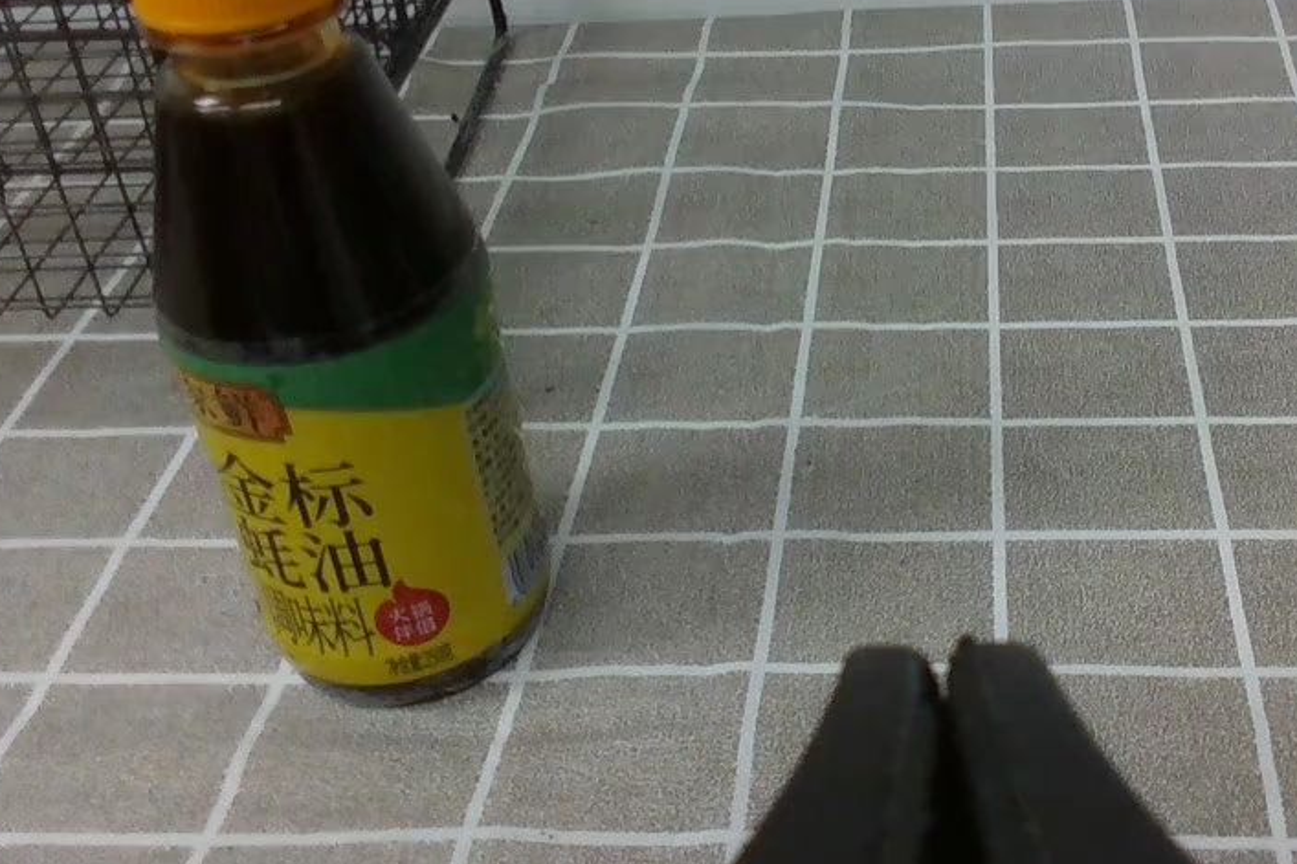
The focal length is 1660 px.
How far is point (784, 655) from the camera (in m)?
0.341
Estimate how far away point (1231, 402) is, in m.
0.404
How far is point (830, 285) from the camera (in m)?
0.448
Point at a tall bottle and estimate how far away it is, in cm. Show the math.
Position in the image: (318, 250)
Edge pixels: (156, 245), (431, 153)
Apparent size = √((431 − 156)² + (245 − 153)²) = 290 px
True size ≈ 4.7 cm
Depth = focal length × true size / apparent size = 1660 × 4.7 / 290 = 26.9 cm
